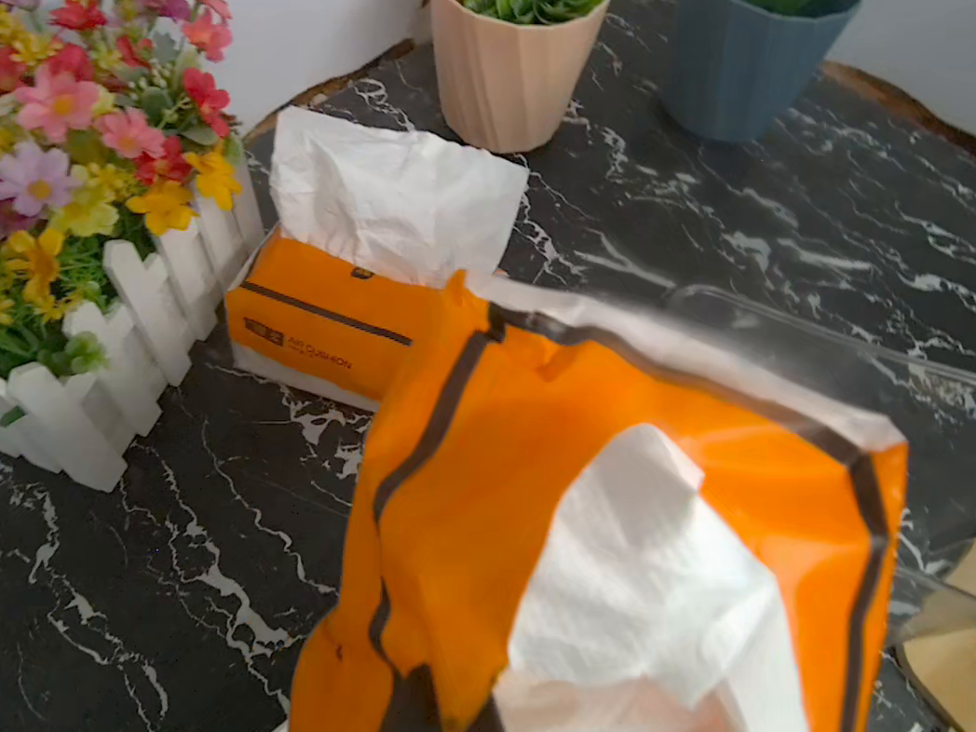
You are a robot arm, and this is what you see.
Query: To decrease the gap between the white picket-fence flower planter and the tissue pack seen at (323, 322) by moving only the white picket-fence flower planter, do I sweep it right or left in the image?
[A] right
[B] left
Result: A
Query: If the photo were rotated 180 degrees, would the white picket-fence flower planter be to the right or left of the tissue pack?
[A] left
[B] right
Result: B
